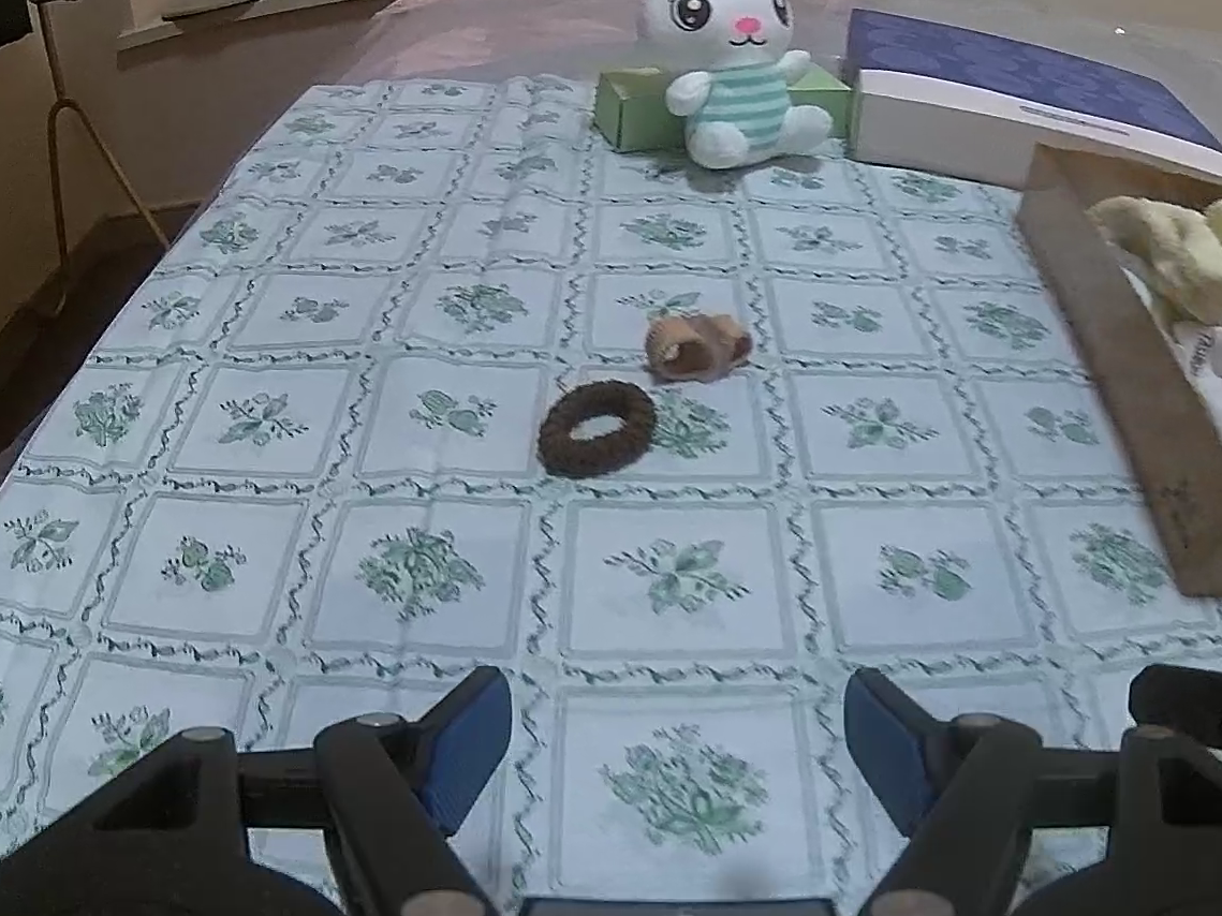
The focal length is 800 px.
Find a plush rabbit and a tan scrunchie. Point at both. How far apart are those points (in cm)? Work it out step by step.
Plush rabbit: at (734, 61), depth: about 49.0 cm
Tan scrunchie: at (698, 342), depth: about 37.0 cm
Gap across the image: about 22.4 cm
Depth gap = 49.0 - 37.0 = 12.0 cm
Distance = sqrt(gap across the image^2 + depth gap^2) = sqrt(22.4^2 + 12.0^2) = 25.4 cm
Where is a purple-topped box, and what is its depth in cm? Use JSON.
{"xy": [1024, 88], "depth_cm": 57.2}
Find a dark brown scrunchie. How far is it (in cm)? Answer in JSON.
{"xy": [597, 428], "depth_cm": 35.5}
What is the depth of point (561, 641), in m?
0.28
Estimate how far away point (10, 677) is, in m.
0.24
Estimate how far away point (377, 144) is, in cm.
55.4
